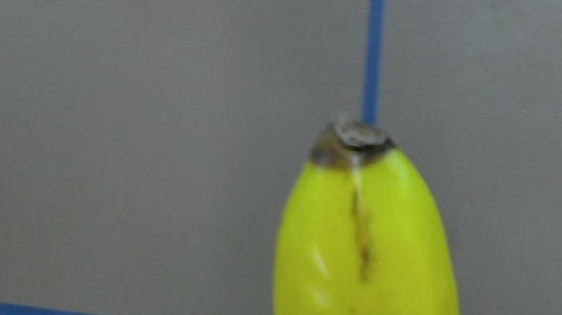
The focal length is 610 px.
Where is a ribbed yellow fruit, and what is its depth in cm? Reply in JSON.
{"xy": [366, 302], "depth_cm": 12.0}
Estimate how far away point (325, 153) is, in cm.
14.4
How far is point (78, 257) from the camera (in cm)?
45.4
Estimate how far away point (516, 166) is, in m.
0.400
